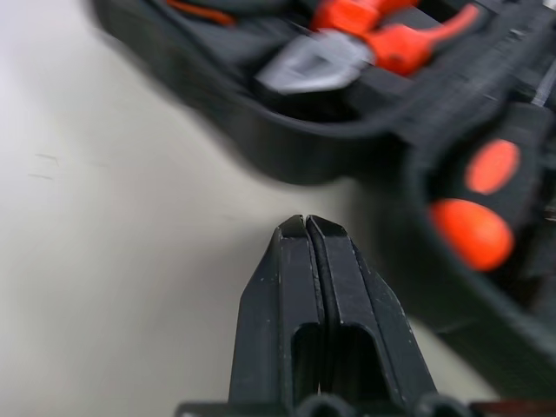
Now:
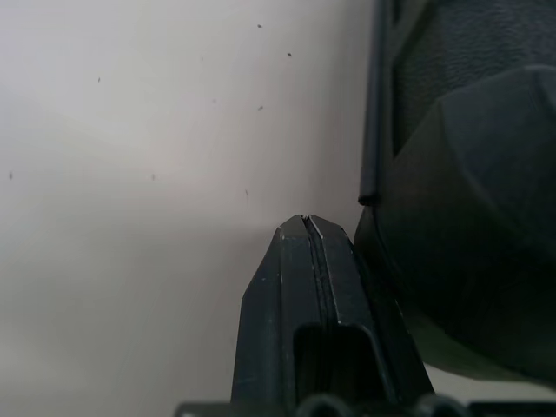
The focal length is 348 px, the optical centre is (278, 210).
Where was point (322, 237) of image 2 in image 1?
on the gripper
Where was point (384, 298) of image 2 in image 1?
on the gripper
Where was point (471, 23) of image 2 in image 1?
out of view
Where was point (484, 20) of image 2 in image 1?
out of view
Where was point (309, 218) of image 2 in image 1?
on the gripper
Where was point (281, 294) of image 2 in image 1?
on the gripper
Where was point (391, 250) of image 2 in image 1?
on the gripper
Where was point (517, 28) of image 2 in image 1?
out of view
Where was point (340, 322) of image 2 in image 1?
on the gripper
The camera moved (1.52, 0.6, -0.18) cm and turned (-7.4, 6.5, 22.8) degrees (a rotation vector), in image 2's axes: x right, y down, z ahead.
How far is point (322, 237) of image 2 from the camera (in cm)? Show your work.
Match in image 1: it moves with the camera, so can't triangulate
Depth: about 7.6 cm
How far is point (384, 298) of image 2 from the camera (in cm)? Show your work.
Match in image 1: it moves with the camera, so can't triangulate
Depth: about 6.6 cm
